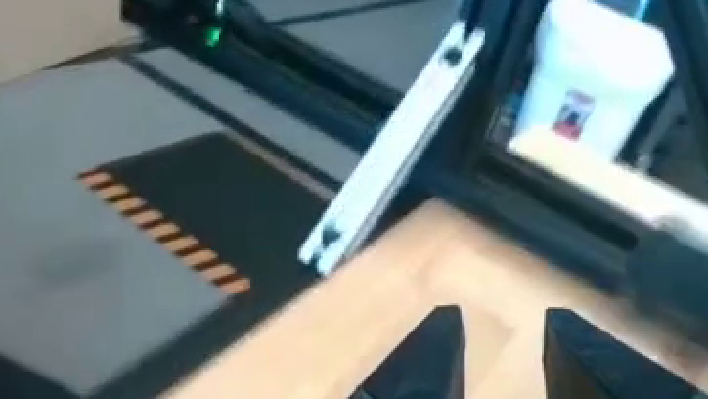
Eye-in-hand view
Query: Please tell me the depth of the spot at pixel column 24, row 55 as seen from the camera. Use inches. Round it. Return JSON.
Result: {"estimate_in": 80}
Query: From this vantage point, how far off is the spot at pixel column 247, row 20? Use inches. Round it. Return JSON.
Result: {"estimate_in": 19}
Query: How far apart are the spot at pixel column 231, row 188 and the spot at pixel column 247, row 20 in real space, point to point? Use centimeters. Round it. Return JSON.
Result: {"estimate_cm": 123}
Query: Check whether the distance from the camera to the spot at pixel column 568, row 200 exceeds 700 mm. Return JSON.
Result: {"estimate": false}
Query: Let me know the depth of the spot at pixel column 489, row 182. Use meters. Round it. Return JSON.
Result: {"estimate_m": 0.40}
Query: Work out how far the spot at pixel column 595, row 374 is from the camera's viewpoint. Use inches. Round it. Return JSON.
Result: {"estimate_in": 3}
